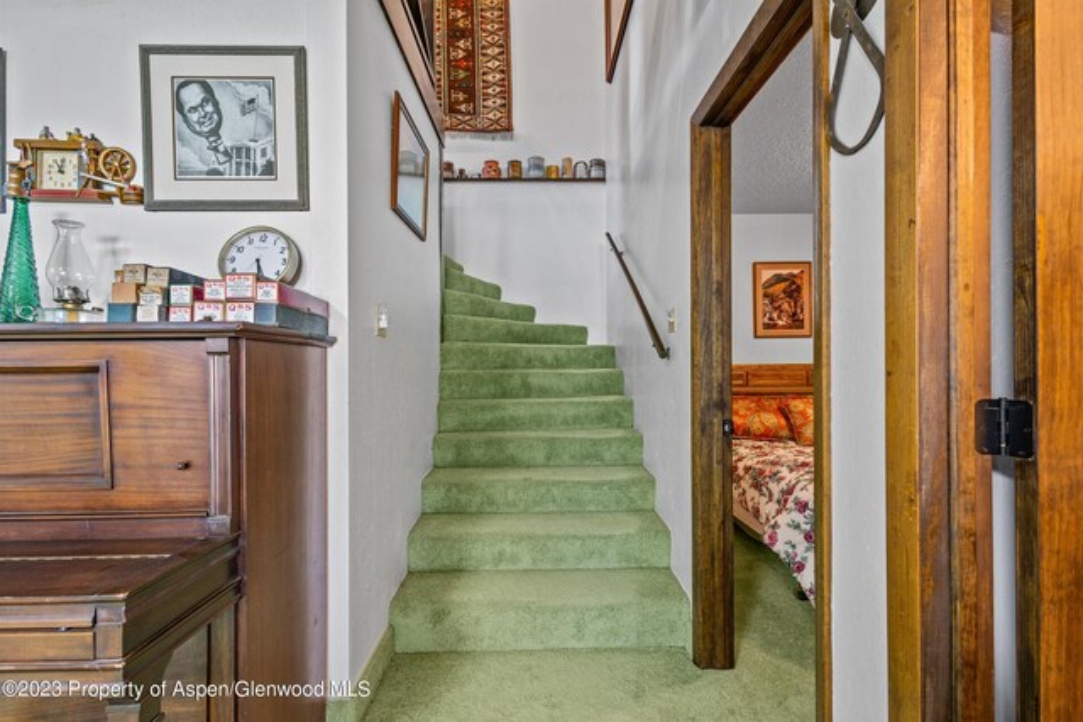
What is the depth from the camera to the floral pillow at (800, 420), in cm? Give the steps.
Opposite edges: (799, 396), (799, 444)
Physical size across the view ≈ 36.6 cm
Apparent size = 444 - 396 = 48 px
Focal length ≈ 540 px
Depth = focal length × physical size / apparent size = 540 × 36.6 / 48 = 411.8 cm
